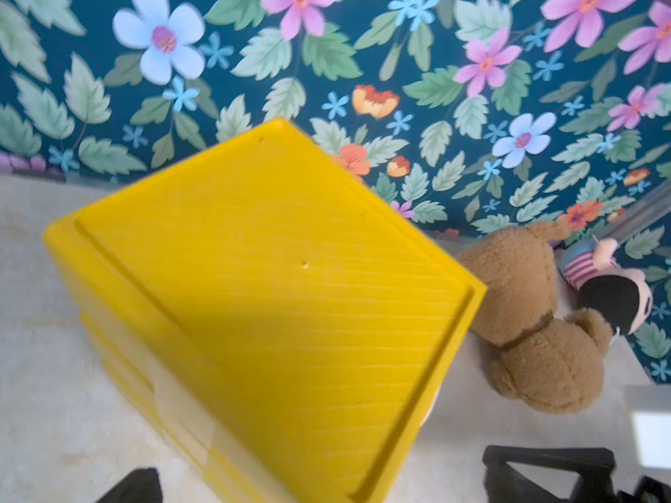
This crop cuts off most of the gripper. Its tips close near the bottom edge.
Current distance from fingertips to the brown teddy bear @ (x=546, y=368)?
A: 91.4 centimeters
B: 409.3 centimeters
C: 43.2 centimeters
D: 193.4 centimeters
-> C
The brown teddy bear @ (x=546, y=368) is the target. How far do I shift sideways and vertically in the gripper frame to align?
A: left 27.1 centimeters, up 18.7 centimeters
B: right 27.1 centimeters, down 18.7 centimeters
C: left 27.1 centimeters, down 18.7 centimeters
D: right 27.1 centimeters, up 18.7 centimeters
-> B
